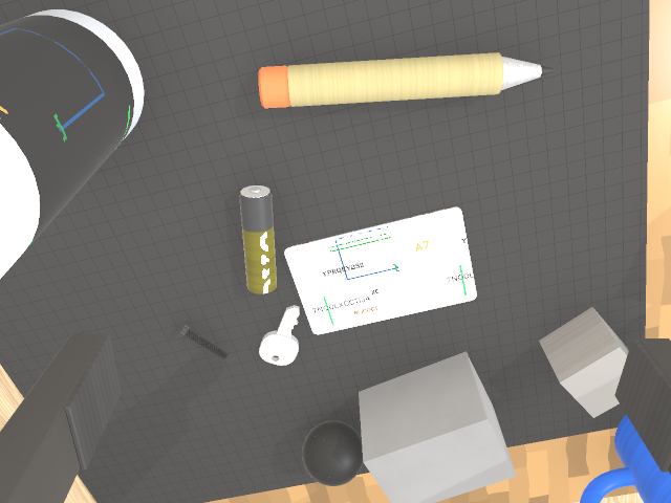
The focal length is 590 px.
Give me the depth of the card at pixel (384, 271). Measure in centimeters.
29.0 cm
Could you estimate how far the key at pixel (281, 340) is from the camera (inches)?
12.1 in
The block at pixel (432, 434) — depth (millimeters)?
282 mm
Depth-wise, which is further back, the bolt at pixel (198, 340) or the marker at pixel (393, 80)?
The bolt
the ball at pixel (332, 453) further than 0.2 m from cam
Yes
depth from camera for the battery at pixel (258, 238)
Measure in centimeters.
26.4 cm
